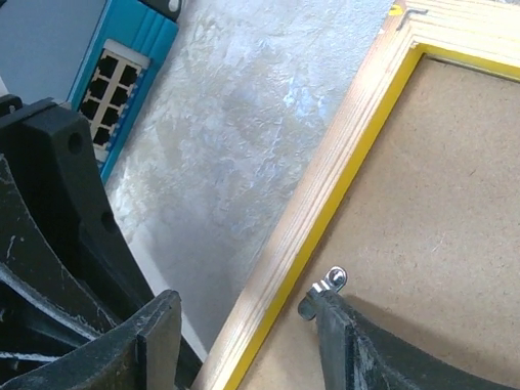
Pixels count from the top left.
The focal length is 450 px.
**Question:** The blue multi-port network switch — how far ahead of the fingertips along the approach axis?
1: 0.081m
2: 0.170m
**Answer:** 2: 0.170m

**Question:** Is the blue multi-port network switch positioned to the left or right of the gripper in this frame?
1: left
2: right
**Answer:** 1: left

